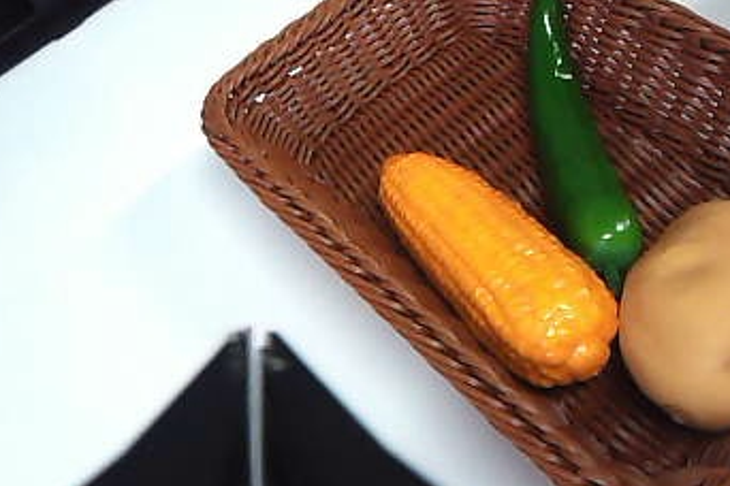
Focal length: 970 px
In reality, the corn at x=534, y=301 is 4.8 cm wide.
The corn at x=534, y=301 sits 36.9 cm from the camera.
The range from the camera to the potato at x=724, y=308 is 34.2 cm.
